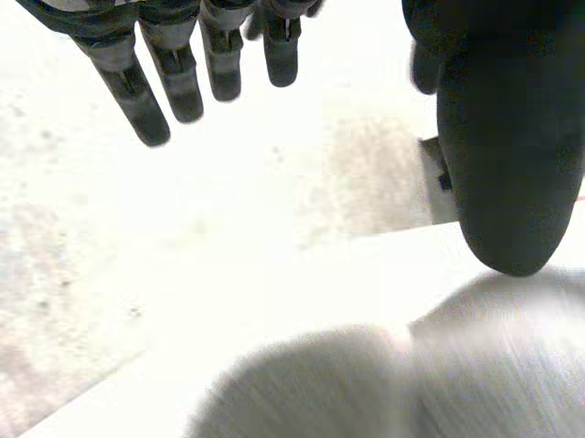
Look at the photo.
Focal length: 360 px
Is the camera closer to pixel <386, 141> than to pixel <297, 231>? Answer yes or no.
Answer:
No.
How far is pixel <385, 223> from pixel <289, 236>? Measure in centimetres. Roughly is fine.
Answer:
49 centimetres.
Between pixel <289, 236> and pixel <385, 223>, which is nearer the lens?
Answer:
Pixel <289, 236>.
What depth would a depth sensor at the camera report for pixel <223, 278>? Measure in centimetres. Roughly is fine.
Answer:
77 centimetres.
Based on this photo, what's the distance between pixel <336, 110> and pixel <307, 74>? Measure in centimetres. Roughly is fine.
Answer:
16 centimetres.
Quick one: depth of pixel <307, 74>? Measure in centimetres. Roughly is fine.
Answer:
110 centimetres.
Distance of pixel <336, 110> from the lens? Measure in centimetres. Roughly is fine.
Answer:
118 centimetres.
